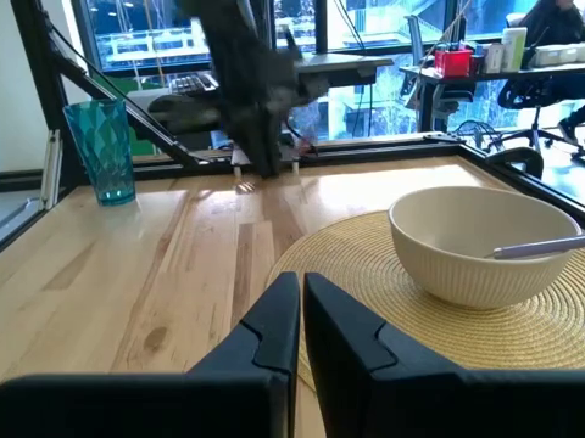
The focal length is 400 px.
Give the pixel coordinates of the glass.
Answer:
[99, 153]

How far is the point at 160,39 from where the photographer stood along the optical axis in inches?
137.78

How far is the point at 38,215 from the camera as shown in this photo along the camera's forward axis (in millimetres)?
601

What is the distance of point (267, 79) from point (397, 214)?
198 millimetres

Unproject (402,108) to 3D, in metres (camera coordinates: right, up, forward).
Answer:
(0.923, 0.929, 3.398)

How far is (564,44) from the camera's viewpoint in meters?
3.084

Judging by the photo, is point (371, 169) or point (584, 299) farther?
point (371, 169)

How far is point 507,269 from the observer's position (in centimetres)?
29.9

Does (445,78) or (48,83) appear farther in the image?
(445,78)

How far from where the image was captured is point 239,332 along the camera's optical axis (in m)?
0.069

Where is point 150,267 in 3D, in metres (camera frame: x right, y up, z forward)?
(-0.164, -0.056, 0.446)

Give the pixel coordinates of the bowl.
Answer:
[479,248]

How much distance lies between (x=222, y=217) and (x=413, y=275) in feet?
0.986

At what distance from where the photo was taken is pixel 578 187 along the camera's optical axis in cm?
306.8

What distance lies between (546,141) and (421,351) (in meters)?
4.330

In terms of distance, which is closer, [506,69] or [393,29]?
[506,69]

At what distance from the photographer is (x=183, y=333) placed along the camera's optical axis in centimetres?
33.8

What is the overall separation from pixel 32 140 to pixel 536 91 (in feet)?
12.989

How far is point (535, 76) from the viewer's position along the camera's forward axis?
103.45 inches
